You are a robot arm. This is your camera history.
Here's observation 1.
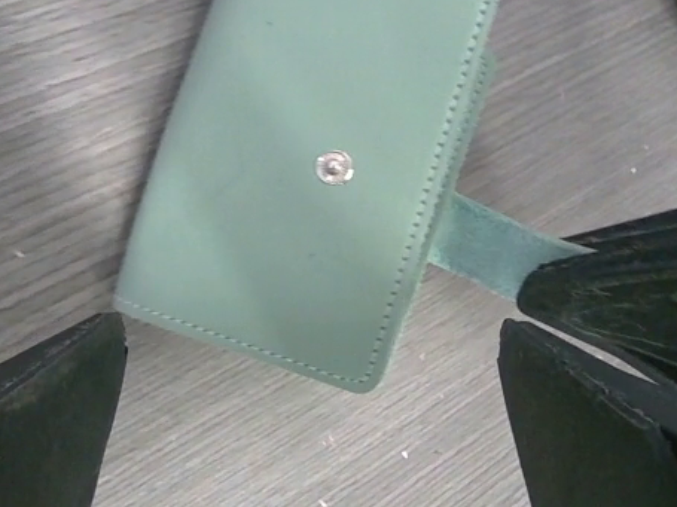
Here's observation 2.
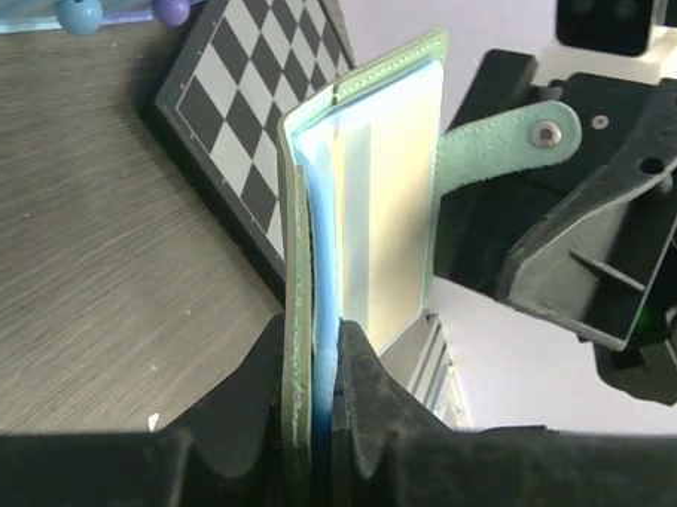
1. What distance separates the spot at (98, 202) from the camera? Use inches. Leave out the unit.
12.3
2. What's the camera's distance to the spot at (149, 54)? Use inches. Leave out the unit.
14.8
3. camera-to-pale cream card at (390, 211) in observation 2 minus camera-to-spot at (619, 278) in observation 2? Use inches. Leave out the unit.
-1.5
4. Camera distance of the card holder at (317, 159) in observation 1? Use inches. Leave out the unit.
6.2
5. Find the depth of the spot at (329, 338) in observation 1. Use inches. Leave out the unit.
6.2
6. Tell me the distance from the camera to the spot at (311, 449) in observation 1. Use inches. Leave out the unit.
8.4
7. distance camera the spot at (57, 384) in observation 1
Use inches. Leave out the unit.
4.3
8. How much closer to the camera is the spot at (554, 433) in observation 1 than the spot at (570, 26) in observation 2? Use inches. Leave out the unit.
6.4
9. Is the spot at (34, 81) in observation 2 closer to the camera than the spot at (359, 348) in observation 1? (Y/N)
N
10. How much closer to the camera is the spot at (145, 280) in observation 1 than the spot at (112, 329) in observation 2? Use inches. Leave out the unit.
5.6
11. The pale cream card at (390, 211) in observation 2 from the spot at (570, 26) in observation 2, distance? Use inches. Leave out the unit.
6.0
